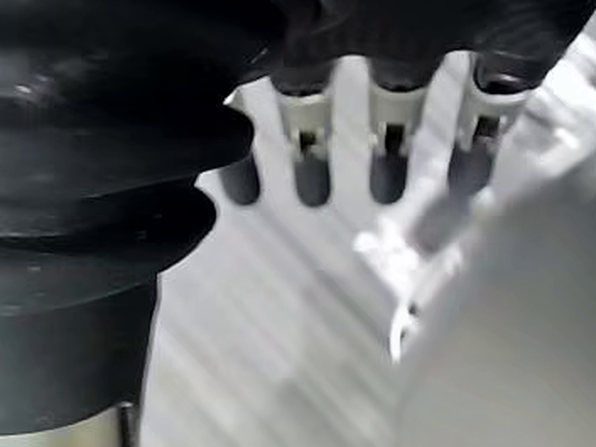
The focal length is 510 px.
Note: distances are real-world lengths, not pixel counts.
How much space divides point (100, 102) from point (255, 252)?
1.792ft

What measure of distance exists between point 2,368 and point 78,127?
0.030 meters

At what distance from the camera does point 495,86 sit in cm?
14.5

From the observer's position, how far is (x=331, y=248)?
582 millimetres

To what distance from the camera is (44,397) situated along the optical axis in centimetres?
6.3

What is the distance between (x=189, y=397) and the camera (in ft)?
2.058

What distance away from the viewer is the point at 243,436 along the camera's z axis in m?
0.619

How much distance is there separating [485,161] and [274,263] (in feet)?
1.400

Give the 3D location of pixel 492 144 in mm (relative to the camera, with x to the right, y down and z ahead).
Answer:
(69, -28, 181)

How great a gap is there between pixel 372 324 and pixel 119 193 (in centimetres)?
54.3

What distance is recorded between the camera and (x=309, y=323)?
0.596 metres

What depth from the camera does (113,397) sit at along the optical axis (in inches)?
2.80

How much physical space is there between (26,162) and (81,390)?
3.2cm

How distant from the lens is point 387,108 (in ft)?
0.512

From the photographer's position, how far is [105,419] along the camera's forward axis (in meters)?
0.071

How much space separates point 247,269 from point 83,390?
1.768 feet

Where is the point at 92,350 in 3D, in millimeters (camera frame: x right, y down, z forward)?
(-26, 16, 65)

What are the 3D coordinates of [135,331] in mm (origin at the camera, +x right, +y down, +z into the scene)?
(-23, 15, 72)
